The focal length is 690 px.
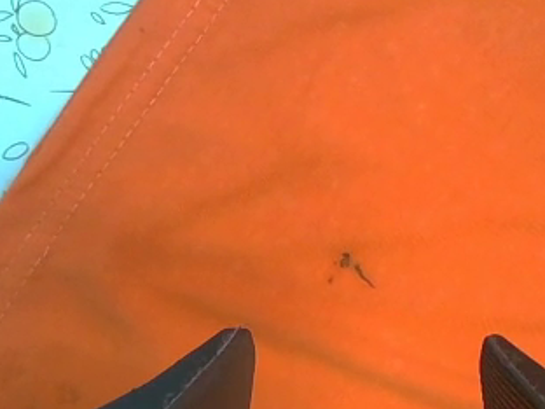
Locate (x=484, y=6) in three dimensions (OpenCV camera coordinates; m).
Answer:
(0.069, -0.064, 0.220)

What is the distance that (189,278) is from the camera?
0.21m

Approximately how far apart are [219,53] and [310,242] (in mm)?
63

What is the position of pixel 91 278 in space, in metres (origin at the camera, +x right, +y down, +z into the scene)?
(-0.053, 0.022, 0.211)

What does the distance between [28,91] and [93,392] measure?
0.295 feet

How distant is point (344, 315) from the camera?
22.1 cm

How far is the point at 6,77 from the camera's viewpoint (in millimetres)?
206

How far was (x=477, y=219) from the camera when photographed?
0.736 ft

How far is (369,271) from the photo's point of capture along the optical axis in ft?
0.73

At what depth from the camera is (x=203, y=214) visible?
21.4 centimetres

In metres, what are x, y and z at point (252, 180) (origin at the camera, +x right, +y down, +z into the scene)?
(-0.006, -0.007, 0.215)

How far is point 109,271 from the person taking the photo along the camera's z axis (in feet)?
0.69

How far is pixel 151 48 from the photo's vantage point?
0.21m

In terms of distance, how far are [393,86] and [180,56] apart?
6.5cm

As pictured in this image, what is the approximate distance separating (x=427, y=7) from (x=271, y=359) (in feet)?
0.40

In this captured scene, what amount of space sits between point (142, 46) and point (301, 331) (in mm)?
98

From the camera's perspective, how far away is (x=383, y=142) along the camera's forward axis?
8.62 inches
